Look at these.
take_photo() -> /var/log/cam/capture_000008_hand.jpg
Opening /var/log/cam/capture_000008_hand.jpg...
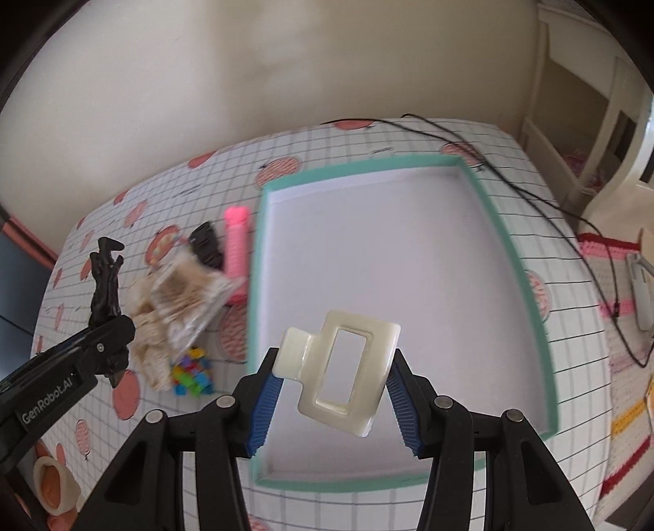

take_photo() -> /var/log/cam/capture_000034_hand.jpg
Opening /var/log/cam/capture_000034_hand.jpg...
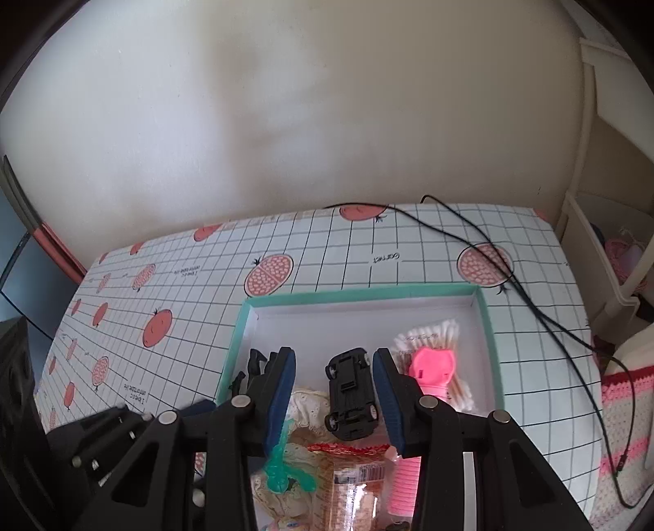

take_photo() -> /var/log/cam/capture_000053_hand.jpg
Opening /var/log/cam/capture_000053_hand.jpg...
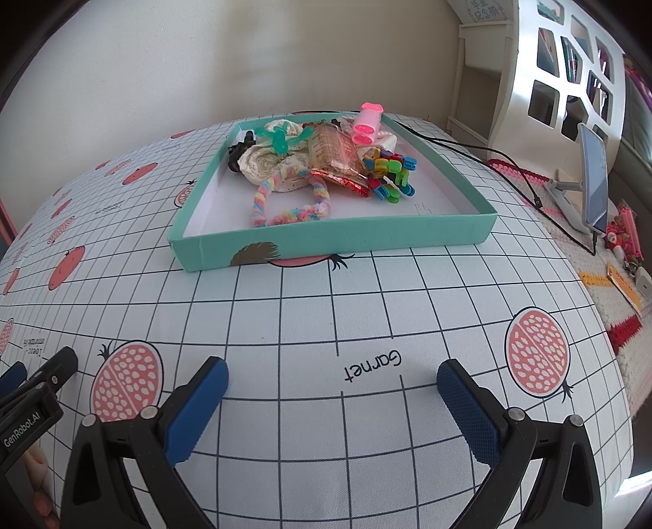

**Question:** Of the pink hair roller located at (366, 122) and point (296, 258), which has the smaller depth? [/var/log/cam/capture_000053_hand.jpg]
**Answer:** I'd say point (296, 258).

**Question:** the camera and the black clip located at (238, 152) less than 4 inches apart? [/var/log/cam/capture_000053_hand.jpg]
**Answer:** no

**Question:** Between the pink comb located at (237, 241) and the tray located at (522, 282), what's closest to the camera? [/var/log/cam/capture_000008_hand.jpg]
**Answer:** The tray, I think.

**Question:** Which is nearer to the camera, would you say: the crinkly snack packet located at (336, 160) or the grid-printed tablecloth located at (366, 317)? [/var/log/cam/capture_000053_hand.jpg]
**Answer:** The nearer one is the grid-printed tablecloth.

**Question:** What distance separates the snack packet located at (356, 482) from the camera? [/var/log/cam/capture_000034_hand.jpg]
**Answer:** Maybe 4.6 inches.

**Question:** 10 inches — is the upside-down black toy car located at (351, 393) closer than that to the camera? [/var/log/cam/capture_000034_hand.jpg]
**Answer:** yes

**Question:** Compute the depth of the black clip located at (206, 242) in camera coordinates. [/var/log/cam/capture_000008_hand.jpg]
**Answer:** Approximately 9.6 inches.

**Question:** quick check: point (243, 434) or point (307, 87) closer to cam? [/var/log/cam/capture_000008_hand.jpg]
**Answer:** Point (243, 434) is closest.

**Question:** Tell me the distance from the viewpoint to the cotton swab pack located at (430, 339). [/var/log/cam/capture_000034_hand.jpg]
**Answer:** Looks like 6.7 inches.

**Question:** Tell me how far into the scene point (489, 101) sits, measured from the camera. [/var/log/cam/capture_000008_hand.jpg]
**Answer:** Somewhere near 11.9 inches.

